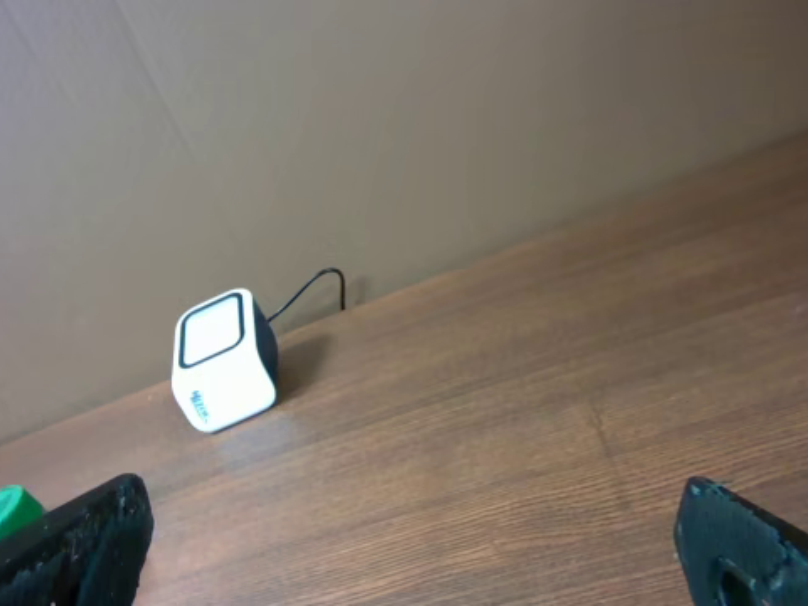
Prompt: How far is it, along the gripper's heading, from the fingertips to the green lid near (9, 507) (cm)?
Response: Only counting the approach direction, the green lid near (9, 507) is forward of the fingertip plane by 20.8 cm.

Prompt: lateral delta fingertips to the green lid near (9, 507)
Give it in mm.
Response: Lining my fingers up with the green lid near (9, 507) takes a sideways move of 282 mm left.

